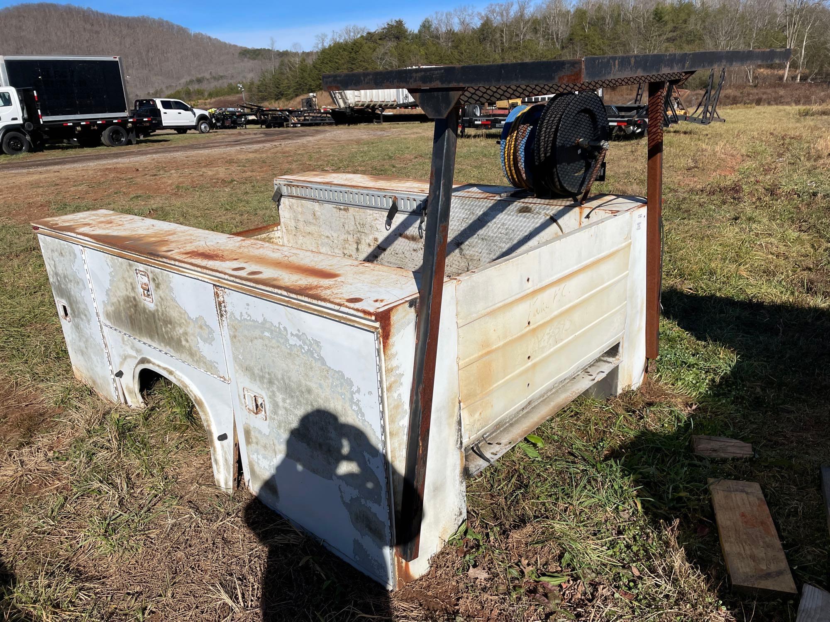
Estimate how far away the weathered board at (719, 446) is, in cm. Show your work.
Edges: (692, 445), (752, 450)
Actual size ≈ 29.3 cm
Size in the image = √((752 - 692)² + (450 - 445)²) = 60 px
Focal length ≈ 580 px
Depth = focal length × actual size / size in the image = 580 × 29.3 / 60 = 283.2 cm
